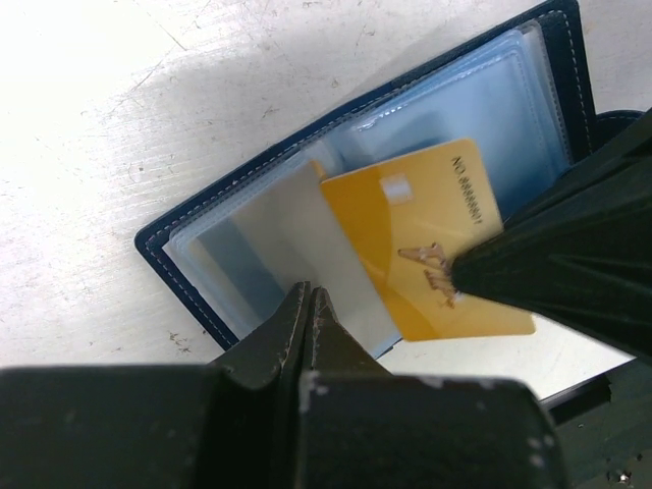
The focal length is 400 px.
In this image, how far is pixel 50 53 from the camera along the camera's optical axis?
0.110 m

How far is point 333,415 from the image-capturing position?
0.031 m

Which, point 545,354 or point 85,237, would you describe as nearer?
point 85,237

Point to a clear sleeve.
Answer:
(276, 225)

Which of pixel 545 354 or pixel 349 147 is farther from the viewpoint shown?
pixel 545 354

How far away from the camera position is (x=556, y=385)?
23.1 centimetres

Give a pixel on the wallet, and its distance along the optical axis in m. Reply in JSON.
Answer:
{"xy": [174, 267], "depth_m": 0.138}

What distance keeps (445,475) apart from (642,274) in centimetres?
10.5

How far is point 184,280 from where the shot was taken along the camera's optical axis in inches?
5.54

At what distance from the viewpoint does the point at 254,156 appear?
0.446 ft

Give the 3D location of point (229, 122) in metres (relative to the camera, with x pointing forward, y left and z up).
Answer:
(0.130, 0.031, 0.041)

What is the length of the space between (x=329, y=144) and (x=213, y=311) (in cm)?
7.3

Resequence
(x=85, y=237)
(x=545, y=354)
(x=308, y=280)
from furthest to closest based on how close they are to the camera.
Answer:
1. (x=545, y=354)
2. (x=308, y=280)
3. (x=85, y=237)

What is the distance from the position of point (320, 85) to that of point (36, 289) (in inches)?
4.58

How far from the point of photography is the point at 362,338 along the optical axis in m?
0.170

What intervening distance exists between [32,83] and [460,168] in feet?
0.409

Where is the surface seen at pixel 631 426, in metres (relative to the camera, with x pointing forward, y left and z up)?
(0.272, -0.211, -0.121)

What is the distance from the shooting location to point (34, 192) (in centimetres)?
12.1

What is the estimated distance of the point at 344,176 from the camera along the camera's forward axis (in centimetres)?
13.6
